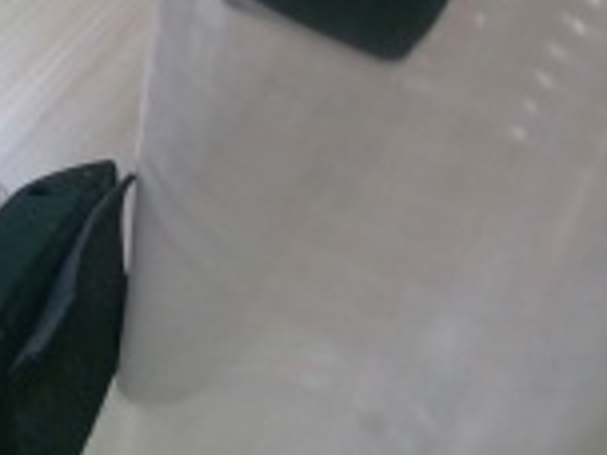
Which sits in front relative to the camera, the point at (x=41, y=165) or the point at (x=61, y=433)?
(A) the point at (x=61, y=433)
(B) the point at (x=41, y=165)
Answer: (A) the point at (x=61, y=433)
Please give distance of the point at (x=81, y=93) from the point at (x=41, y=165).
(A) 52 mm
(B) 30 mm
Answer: (B) 30 mm
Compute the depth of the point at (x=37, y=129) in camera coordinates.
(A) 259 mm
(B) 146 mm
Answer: (A) 259 mm
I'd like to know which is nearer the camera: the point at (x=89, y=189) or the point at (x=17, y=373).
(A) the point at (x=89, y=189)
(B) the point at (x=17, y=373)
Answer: (B) the point at (x=17, y=373)
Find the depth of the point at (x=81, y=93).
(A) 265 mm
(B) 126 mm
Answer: (A) 265 mm
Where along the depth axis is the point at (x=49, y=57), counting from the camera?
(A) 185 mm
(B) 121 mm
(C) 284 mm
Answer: (C) 284 mm
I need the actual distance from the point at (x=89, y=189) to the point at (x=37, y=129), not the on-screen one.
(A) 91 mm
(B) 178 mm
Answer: (B) 178 mm
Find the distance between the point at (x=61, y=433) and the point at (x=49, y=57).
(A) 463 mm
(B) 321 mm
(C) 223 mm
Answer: (C) 223 mm
